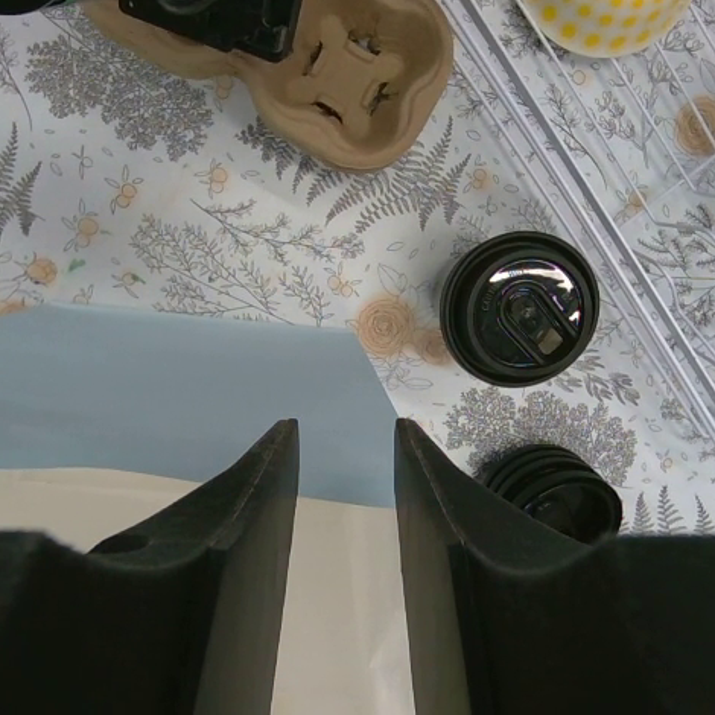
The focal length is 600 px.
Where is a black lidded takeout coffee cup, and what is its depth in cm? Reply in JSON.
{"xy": [519, 308], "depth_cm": 32.6}
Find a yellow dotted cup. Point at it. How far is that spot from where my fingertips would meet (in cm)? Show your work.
Where the fingertips would meet: at (344, 433), depth ~ 14.9 cm
Yellow dotted cup: at (604, 8), depth ~ 34.8 cm
Forward = object depth - fingertip depth = 34.8 - 14.9 = 19.9 cm
Right of the fingertips ~ 15.1 cm
Down from the fingertips ~ -22.4 cm
Total distance = sqrt(forward**2 + right**2 + down**2) = sqrt(19.9**2 + 15.1**2 + (-22.4)**2) = 33.6 cm
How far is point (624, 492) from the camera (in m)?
0.471
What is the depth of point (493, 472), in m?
0.438
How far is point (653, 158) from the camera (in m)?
0.421
